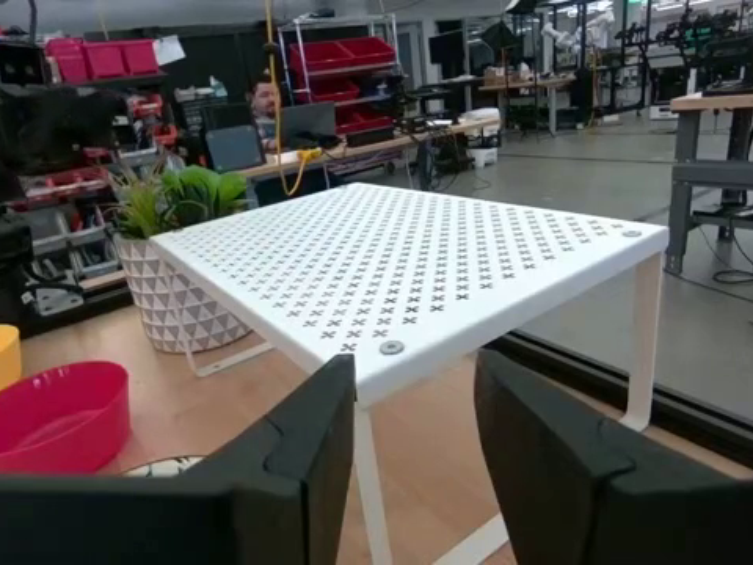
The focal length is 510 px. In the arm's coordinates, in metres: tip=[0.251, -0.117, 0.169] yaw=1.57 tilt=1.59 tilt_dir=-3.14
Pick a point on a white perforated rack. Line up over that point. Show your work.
White perforated rack: pixel (422, 275)
Where the gripper would land: (429, 511)
Error right in the picture: about 0.015 m
Error up in the picture: about 0.152 m
Picture right, in the arm's axes = (cos(yaw), sin(yaw)) = (cos(1.57), sin(1.57)) = (0.001, 1.000)
Picture up, in the arm's axes = (-sin(yaw), cos(yaw)) = (-1.000, 0.001)
Move = error right * picture right + error up * picture up = 0.015 * (0.001, 1.000) + 0.152 * (-1.000, 0.001) = (-0.152, 0.015) m
Goal = tip + move = (0.251, -0.117) + (-0.152, 0.015) = (0.099, -0.102) m
Length of the move = sqrt((-0.152)^2 + 0.015^2) = 0.153 m
Already lined up (within 0.02 m)? 0.153 >= 0.02, so no
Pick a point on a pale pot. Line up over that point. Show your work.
Pale pot: pixel (178, 303)
Where the gripper would land: (429, 511)
Error right in the picture: about -0.209 m
Error up in the picture: about 0.363 m
Picture right, in the arm's axes = (cos(yaw), sin(yaw)) = (cos(1.57), sin(1.57)) = (0.001, 1.000)
Picture up, in the arm's axes = (-sin(yaw), cos(yaw)) = (-1.000, 0.001)
Move = error right * picture right + error up * picture up = -0.209 * (0.001, 1.000) + 0.363 * (-1.000, 0.001) = (-0.363, -0.209) m
Goal = tip + move = (0.251, -0.117) + (-0.363, -0.209) = (-0.112, -0.326) m
Length of the move = sqrt((-0.363)^2 + (-0.209)^2) = 0.419 m
Already lined up (within 0.02 m)? 0.419 >= 0.02, so no
